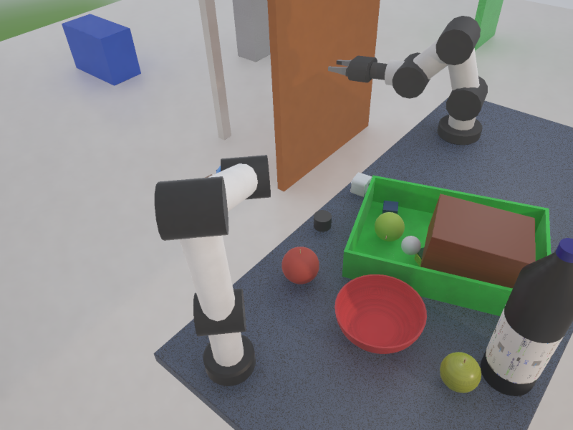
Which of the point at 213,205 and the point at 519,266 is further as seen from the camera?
the point at 519,266

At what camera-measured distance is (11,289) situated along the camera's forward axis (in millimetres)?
2192

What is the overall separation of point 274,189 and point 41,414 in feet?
4.905

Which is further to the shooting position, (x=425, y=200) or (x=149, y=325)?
(x=149, y=325)

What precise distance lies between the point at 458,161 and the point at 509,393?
2.176 ft

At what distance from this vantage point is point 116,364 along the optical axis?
1.891 meters

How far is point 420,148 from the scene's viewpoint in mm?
1344

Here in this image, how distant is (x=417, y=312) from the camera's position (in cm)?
89.0

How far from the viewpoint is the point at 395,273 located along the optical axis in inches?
37.39

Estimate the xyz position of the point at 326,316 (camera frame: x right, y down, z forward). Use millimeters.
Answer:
(77, 196, 938)

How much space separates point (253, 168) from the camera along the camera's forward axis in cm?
75.1

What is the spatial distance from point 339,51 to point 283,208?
856 millimetres

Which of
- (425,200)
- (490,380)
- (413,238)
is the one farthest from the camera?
(425,200)

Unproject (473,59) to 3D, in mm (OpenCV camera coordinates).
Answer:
(476, -394, 1234)

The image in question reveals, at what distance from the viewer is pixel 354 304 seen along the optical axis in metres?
0.932

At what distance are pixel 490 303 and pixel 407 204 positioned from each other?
1.050 ft

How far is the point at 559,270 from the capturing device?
0.641 metres
